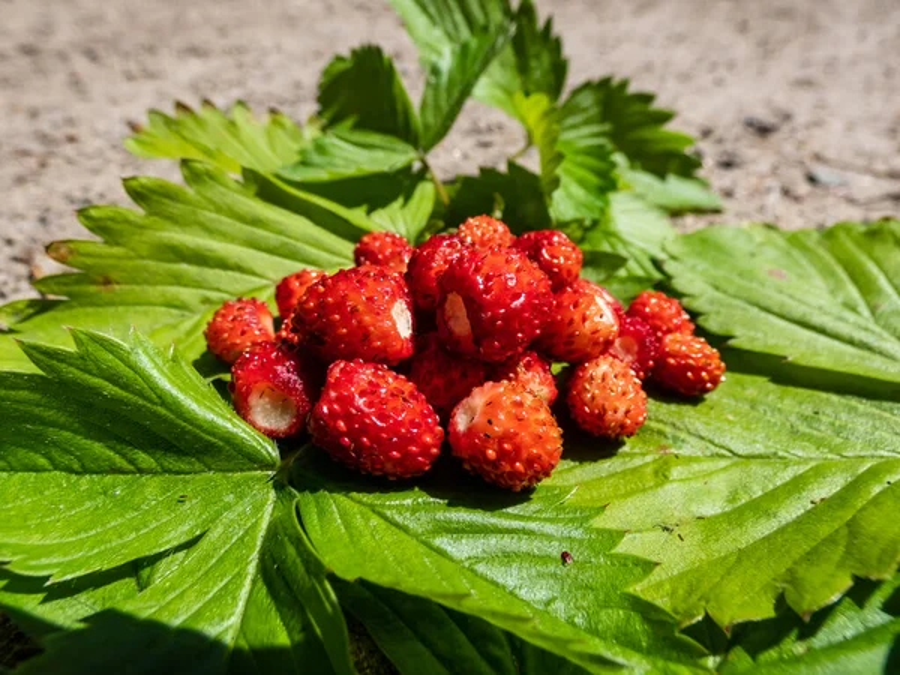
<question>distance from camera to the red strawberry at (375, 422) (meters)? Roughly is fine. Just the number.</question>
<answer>0.15</answer>
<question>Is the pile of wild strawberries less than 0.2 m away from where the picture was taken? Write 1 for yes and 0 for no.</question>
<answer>1</answer>
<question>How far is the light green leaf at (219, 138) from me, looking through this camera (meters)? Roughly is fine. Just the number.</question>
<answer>0.23</answer>
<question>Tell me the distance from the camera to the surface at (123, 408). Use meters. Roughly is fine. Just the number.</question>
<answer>0.15</answer>
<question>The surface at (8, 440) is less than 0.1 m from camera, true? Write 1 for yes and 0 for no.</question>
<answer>0</answer>
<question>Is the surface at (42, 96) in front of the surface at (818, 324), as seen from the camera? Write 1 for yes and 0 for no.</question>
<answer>0</answer>
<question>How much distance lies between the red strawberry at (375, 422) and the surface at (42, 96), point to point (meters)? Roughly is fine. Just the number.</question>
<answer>0.19</answer>
